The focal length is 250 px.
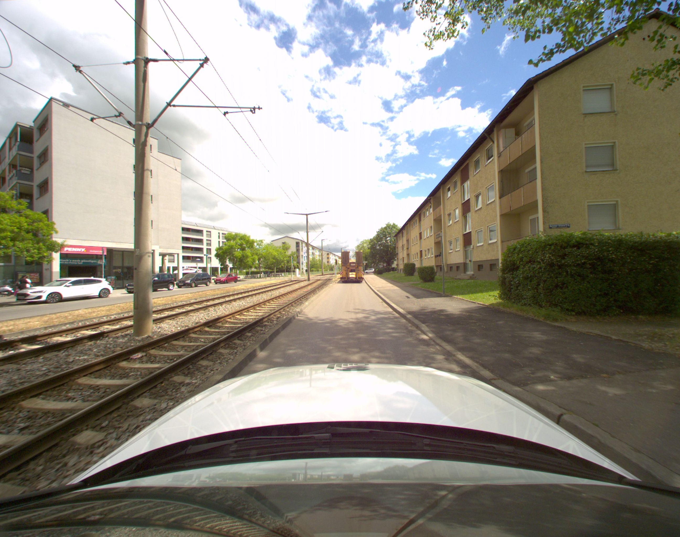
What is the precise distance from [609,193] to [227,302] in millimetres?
19340

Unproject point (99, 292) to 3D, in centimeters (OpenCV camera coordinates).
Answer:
(-1704, 174, 1766)

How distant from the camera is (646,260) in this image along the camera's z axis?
5.71 metres

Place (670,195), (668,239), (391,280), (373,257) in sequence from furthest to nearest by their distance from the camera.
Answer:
(373,257), (391,280), (670,195), (668,239)

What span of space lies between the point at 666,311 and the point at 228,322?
37.5ft

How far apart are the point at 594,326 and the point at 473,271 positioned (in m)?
17.1

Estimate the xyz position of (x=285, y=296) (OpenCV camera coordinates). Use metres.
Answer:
(-3.68, 1.79, 15.67)

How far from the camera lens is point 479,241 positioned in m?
19.7

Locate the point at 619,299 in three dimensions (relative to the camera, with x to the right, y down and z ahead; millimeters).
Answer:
(6559, 765, 6070)

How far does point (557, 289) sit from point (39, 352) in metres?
11.6

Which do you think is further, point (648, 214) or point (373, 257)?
point (373, 257)

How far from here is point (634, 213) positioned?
39.0 ft

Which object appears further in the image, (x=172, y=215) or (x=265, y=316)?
(x=172, y=215)

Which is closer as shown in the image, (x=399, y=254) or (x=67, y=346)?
(x=67, y=346)

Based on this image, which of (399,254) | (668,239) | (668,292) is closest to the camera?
(668,292)

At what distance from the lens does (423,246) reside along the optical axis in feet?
123

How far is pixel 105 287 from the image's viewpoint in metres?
18.0

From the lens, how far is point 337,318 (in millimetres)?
7665

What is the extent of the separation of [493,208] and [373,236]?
176 ft

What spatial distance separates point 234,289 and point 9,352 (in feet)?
50.9

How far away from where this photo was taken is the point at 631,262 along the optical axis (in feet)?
19.1

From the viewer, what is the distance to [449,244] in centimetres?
2645

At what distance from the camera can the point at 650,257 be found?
5924 mm
